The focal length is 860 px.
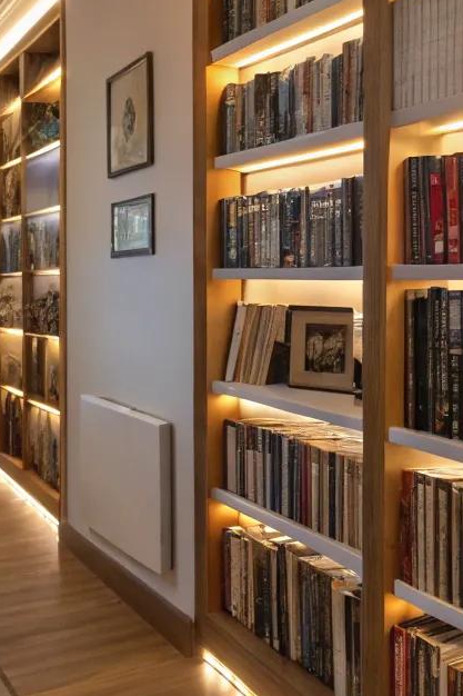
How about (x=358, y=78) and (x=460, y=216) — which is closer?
(x=460, y=216)

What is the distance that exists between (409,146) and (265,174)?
846 millimetres

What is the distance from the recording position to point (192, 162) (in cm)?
268

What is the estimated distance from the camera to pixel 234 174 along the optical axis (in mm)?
2662

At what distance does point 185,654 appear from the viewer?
9.41ft

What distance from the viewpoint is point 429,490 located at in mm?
1841

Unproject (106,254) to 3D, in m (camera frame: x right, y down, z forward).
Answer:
(-0.51, -0.39, 3.50)

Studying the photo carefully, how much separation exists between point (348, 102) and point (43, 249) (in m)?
2.89

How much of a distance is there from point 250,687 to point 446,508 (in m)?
1.04

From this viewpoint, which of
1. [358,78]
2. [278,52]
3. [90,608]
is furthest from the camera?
[90,608]

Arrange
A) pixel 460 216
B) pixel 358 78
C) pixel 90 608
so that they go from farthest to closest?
pixel 90 608 > pixel 358 78 > pixel 460 216

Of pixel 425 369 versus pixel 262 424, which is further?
pixel 262 424

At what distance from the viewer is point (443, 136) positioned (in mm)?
1941

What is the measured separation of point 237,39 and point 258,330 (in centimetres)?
86

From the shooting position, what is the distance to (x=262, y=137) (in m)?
2.44

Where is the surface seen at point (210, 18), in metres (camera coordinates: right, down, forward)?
(-0.06, -1.03, 2.58)

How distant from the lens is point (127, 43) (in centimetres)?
320

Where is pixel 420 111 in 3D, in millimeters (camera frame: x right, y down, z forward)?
(400, -501, 1749)

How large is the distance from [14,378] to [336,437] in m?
3.30

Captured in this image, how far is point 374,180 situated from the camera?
1876 mm

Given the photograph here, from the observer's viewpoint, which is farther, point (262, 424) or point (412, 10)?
point (262, 424)

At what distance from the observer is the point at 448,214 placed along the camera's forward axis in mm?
1738

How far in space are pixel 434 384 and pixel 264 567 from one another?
3.14 ft
